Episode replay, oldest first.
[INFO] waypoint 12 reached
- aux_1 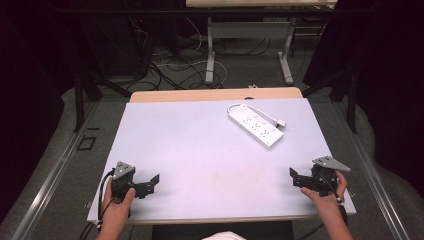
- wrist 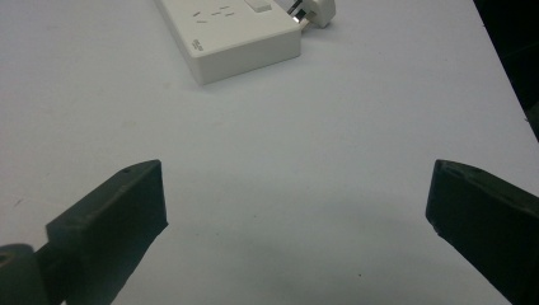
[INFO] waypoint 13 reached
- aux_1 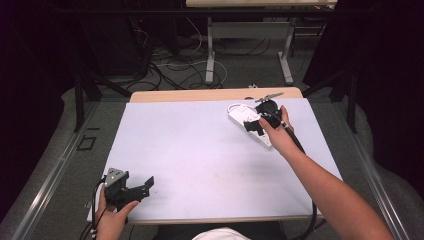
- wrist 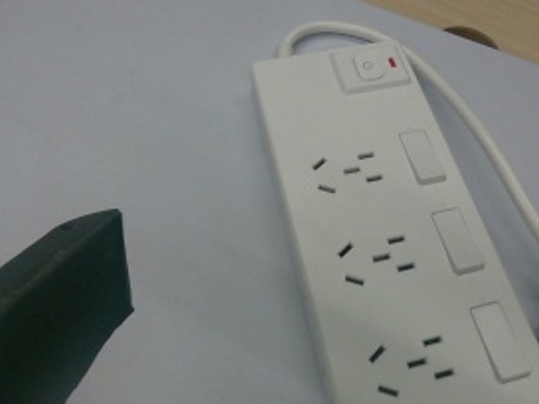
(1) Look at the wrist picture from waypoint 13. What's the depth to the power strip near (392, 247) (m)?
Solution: 0.182
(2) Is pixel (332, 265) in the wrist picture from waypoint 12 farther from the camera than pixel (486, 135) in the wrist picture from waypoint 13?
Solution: No.
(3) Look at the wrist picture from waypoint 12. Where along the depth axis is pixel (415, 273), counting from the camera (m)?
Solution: 0.123
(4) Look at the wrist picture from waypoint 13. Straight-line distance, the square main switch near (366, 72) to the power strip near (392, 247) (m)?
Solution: 0.095
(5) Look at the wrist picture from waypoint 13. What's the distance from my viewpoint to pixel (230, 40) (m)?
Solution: 0.268
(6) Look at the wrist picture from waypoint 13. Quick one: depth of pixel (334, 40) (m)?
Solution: 0.263
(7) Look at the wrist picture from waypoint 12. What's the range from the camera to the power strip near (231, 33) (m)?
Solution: 0.203
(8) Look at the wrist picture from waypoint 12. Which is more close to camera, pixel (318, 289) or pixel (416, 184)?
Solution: pixel (318, 289)
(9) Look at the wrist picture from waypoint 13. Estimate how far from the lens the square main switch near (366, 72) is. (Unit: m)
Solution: 0.219
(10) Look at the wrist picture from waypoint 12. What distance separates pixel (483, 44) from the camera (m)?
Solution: 0.235
